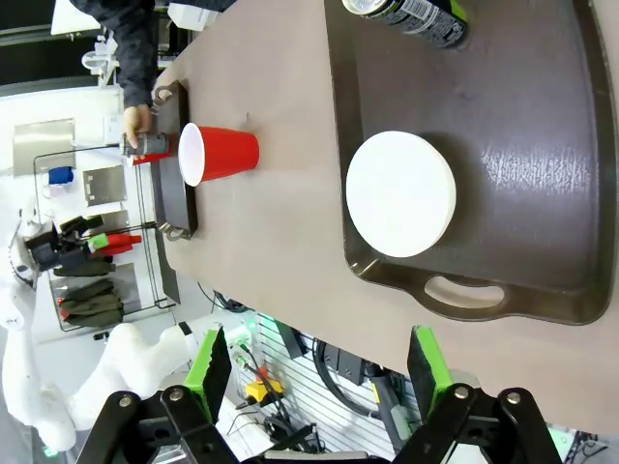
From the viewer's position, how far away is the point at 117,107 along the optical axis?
3724 millimetres

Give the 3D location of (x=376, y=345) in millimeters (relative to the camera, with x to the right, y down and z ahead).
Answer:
(81, 137, 437)

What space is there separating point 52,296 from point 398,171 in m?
4.424

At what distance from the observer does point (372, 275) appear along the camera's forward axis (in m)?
0.394

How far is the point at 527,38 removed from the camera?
22.2cm

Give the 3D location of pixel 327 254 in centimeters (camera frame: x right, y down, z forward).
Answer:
(1.8, 2.0, 47.7)

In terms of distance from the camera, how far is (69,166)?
3.465 meters

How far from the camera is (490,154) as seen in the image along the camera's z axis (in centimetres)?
27.8

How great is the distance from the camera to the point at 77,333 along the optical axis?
3.532m

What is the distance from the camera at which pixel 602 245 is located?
21.2cm

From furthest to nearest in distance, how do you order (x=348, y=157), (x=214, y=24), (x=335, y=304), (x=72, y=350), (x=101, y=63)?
(x=72, y=350)
(x=101, y=63)
(x=214, y=24)
(x=335, y=304)
(x=348, y=157)

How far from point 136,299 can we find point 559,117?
4480 millimetres

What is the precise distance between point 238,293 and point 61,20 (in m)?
2.664

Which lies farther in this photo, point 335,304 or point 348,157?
point 335,304

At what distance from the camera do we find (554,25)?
20.1cm

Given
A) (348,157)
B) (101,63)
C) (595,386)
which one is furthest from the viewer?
(101,63)

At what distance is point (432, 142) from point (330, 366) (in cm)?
57.2

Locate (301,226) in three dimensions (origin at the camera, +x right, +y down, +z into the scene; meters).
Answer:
(-0.019, -0.019, 0.509)

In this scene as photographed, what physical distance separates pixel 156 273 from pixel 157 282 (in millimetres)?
123

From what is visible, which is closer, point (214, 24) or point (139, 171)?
point (214, 24)

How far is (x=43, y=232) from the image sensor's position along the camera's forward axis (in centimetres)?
52.8

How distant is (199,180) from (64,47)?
4.515 metres

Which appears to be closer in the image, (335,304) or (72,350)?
(335,304)
